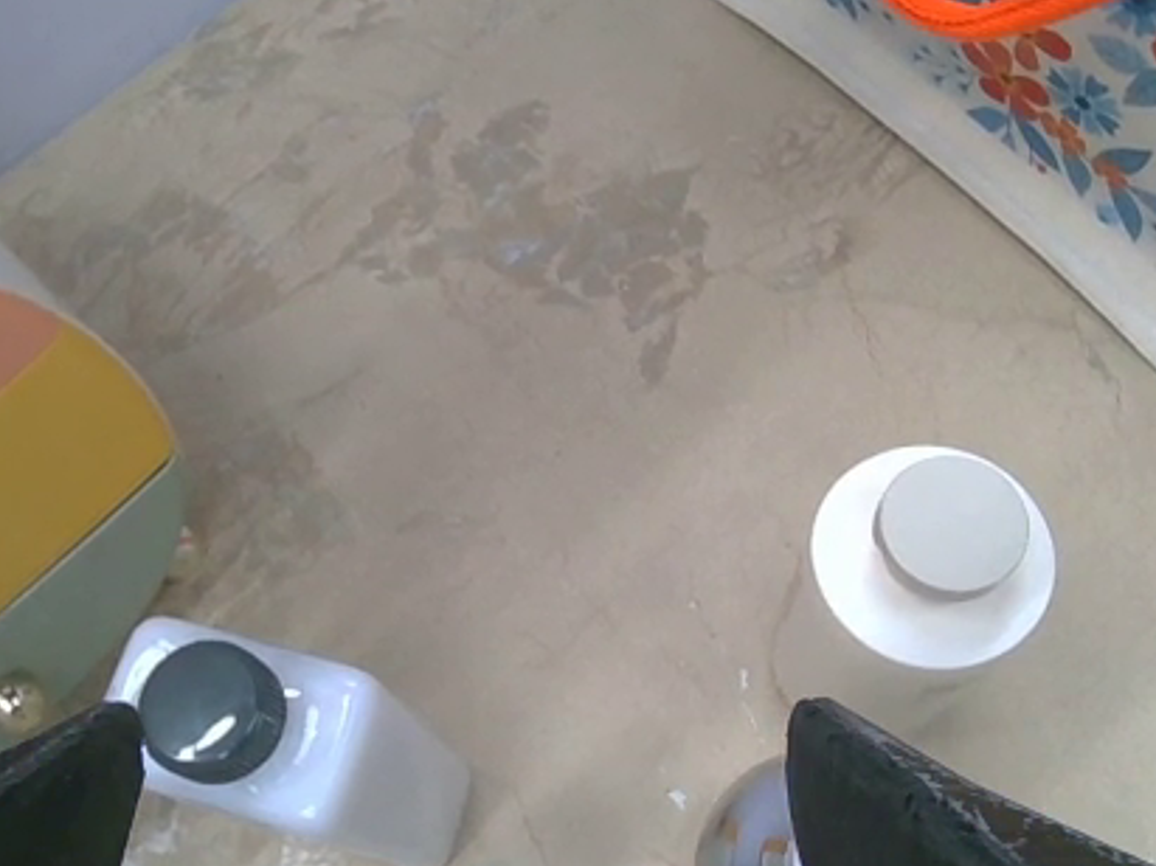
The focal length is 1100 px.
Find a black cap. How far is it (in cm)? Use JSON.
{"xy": [209, 704], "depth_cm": 27.3}
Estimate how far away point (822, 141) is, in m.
0.523
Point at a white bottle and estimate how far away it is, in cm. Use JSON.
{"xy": [291, 740], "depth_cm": 28.4}
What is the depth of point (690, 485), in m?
0.471
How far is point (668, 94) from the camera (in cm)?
54.4
